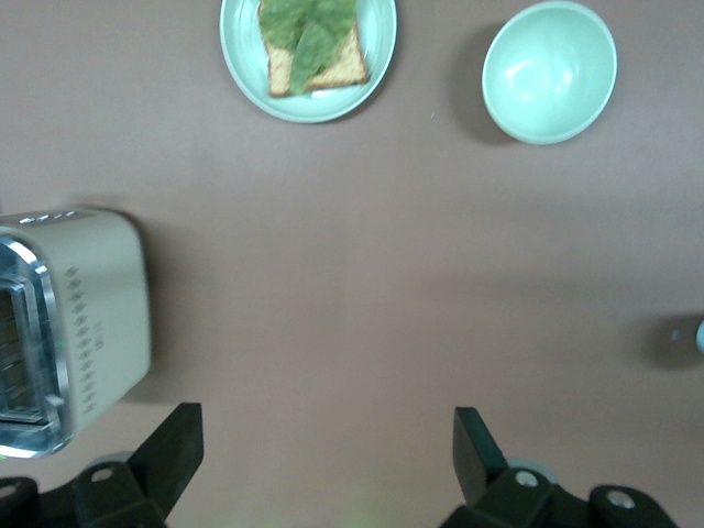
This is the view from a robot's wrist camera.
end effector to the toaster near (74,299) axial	11 inches
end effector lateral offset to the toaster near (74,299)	11 inches left
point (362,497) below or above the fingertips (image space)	below
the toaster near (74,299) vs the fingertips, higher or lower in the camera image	higher
